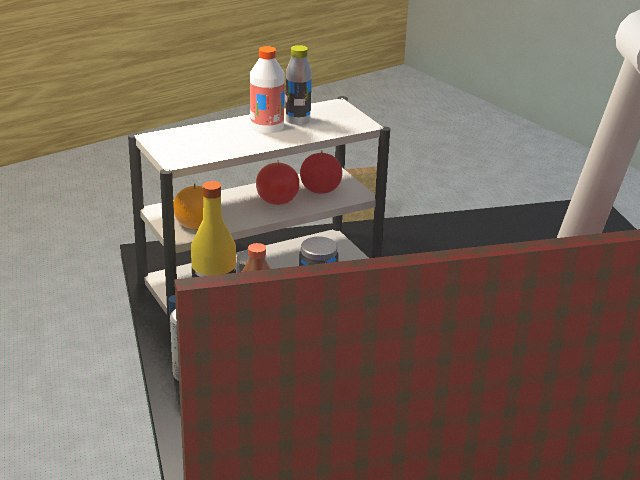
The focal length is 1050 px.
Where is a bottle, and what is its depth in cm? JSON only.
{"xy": [298, 87], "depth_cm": 189.8}
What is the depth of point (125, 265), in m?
2.076
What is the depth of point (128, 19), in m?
4.421
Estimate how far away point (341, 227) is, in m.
2.192
